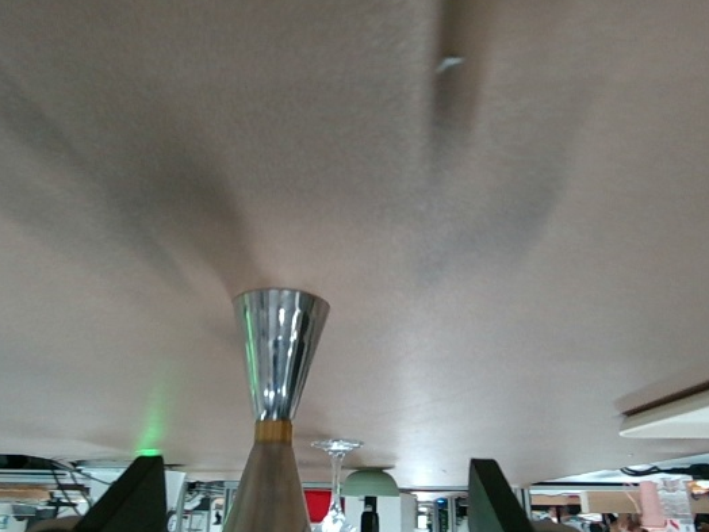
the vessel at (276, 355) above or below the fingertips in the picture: Above.
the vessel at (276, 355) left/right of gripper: Left.
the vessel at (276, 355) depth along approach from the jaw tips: 4.4 centimetres.
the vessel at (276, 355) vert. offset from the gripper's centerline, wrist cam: 3.4 centimetres up.
